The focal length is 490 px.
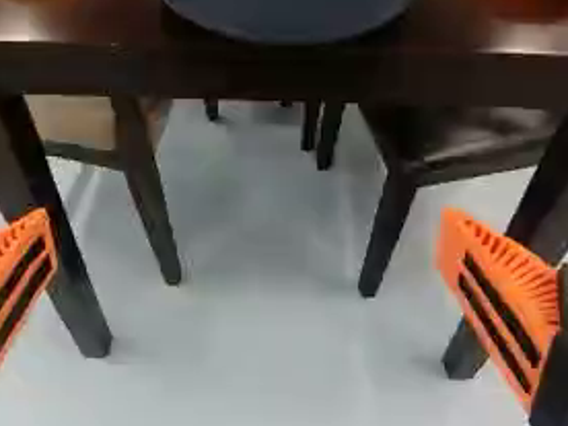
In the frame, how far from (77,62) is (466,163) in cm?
59.7

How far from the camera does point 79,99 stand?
71.6cm

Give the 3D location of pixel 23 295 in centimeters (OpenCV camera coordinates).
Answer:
(-8.4, 2.6, 15.9)

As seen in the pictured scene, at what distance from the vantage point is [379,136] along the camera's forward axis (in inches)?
31.11

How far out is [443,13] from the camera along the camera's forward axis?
437 millimetres

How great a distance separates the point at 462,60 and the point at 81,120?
1.763 ft

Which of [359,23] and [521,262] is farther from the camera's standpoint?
[359,23]

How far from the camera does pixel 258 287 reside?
102.0 centimetres

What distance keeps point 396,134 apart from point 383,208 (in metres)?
0.135

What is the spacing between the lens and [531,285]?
0.146m

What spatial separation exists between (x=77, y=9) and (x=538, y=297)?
42.8 centimetres

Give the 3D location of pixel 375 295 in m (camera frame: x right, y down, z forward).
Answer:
(0.176, 0.155, 1.022)

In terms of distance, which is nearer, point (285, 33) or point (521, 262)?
point (521, 262)

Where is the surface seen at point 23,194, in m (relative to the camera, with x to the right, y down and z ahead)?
(-0.307, -0.021, 0.565)

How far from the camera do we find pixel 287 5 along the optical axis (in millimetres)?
433

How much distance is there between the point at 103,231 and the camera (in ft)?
3.536

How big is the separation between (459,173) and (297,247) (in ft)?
1.297

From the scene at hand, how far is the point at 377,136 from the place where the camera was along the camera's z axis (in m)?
0.795

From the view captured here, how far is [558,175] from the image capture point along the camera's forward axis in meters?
0.584

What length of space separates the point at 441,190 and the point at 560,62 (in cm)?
80.3
